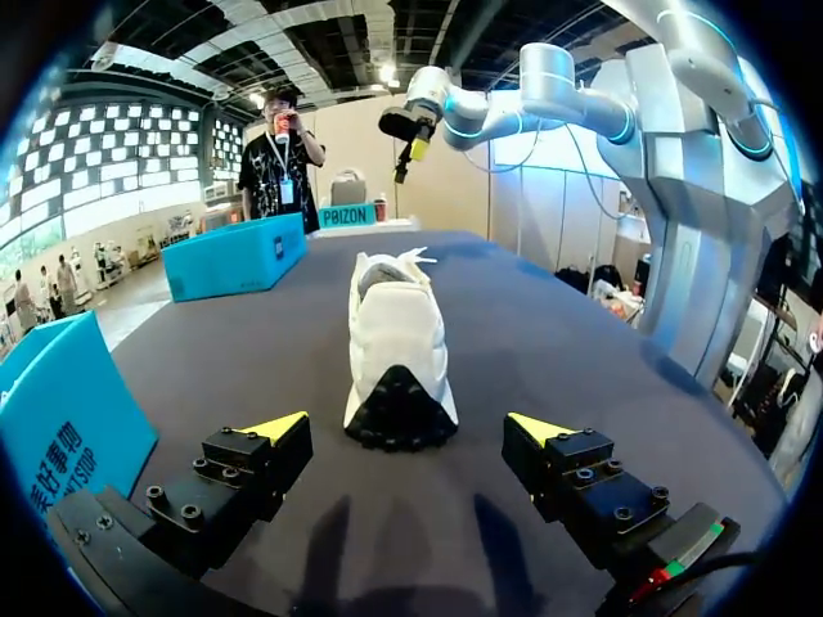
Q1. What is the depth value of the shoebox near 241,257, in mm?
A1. Approx. 486 mm.

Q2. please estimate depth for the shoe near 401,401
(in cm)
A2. Approx. 16.7 cm.

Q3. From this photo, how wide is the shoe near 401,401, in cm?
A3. Approx. 6.1 cm.

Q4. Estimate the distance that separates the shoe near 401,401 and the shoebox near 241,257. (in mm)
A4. Approx. 505 mm.

